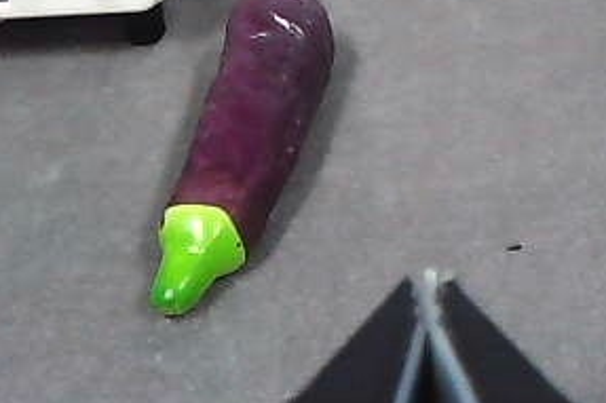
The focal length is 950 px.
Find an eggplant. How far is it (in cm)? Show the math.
Location: (264, 93)
Endpoints: (195, 138), (292, 170)
Apparent size = √((292 − 195)² + (170 − 138)²) = 102 px
True size ≈ 3.4 cm
Depth = focal length × true size / apparent size = 950 × 3.4 / 102 = 31.7 cm
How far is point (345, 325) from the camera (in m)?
0.290
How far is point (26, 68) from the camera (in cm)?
42.9
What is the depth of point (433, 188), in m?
0.345
